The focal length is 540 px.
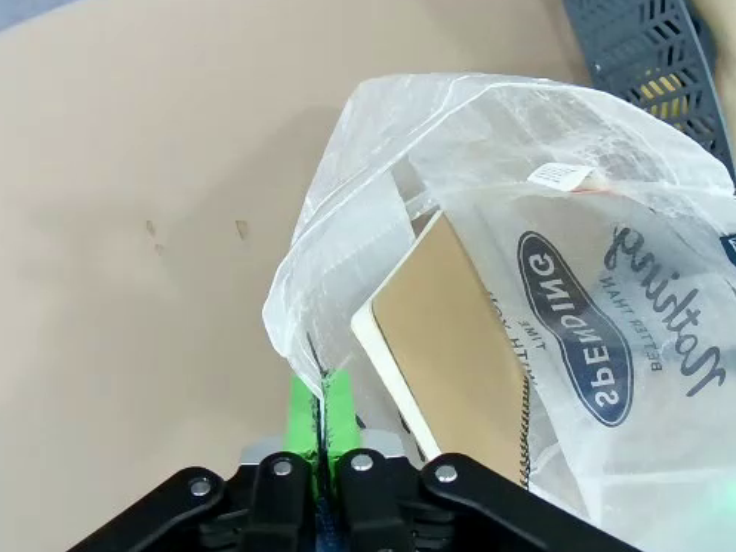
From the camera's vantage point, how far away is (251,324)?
1.112ft

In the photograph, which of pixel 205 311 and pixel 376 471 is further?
pixel 205 311

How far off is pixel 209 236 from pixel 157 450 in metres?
0.15

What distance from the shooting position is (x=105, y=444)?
317 millimetres

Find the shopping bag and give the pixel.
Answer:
(570, 345)

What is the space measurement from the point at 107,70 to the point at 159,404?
0.736 ft

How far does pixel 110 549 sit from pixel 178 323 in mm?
261

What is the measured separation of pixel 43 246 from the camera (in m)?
0.30

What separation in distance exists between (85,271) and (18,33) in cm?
17.8

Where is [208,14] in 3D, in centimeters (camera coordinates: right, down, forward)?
(-10.7, -17.7, 32.2)

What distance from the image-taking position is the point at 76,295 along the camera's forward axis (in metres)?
0.31

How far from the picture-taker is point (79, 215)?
30.9 centimetres

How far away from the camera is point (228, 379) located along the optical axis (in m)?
0.34

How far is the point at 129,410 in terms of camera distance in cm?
32.1

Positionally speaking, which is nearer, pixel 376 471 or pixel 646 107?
pixel 376 471

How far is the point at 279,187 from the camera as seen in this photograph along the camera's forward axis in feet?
1.11

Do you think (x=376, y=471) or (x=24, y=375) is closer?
(x=376, y=471)

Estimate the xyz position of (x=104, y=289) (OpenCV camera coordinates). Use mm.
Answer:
(-168, 9, 315)
